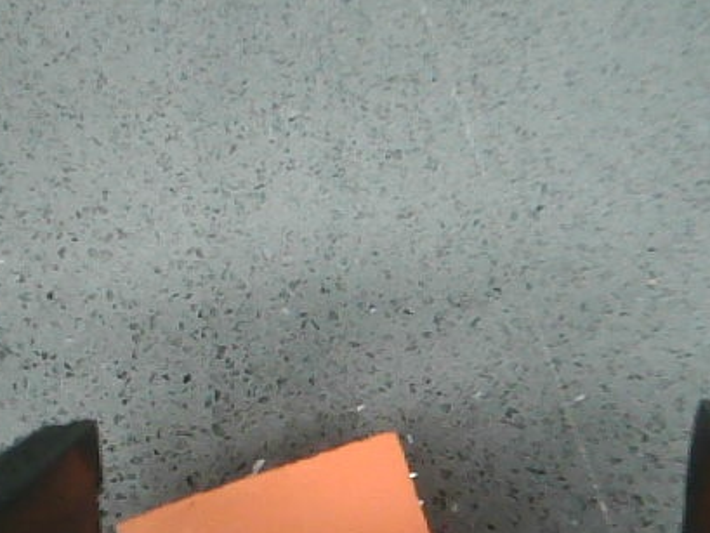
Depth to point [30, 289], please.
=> About 9.7 inches
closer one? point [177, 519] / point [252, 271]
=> Point [177, 519]
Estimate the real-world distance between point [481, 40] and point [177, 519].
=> About 8.3 inches
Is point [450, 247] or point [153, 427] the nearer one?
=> Point [153, 427]
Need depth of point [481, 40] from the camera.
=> About 12.3 inches
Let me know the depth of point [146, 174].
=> About 10.6 inches
